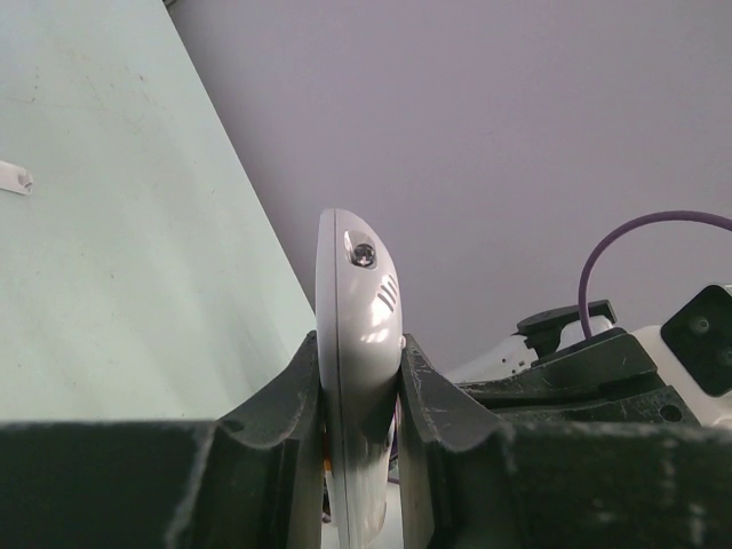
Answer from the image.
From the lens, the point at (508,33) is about 0.729 meters away.
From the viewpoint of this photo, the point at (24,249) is 0.364 meters away.
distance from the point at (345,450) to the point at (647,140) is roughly 0.801 meters
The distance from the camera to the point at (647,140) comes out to 0.714 meters.
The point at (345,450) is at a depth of 0.110 meters.
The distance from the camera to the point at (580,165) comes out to 0.744 meters.
